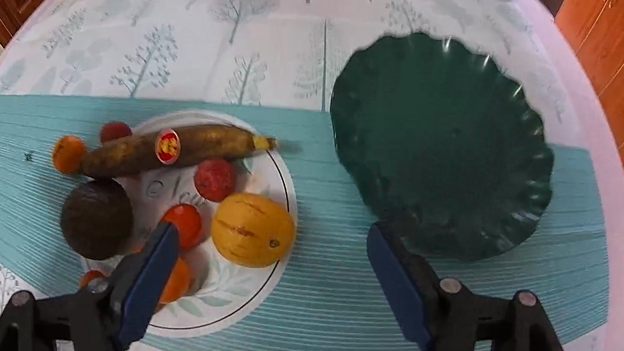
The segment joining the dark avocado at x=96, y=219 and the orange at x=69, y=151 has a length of 99 mm.
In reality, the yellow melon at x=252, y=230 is 55 mm wide.
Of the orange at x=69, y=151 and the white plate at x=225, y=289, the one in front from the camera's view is the white plate.
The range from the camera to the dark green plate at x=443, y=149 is 235 mm.
